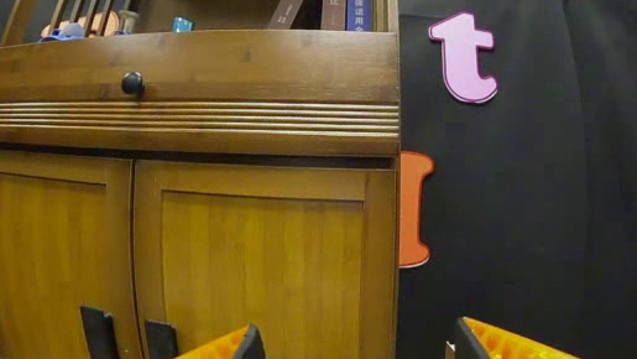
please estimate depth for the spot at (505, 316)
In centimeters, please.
94.2 centimeters, roughly.
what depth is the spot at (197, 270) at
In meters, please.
It's 0.413 meters away.
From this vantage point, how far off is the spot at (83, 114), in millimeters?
I'd estimate 398 millimeters.
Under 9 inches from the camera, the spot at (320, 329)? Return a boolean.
false
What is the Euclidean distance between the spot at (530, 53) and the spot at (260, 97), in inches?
I get 38.4 inches.
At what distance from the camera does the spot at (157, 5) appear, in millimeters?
Its depth is about 824 millimeters.
